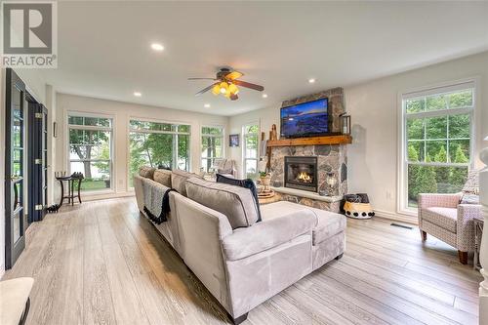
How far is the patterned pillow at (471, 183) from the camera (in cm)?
271.7
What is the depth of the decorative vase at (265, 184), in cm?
387.3
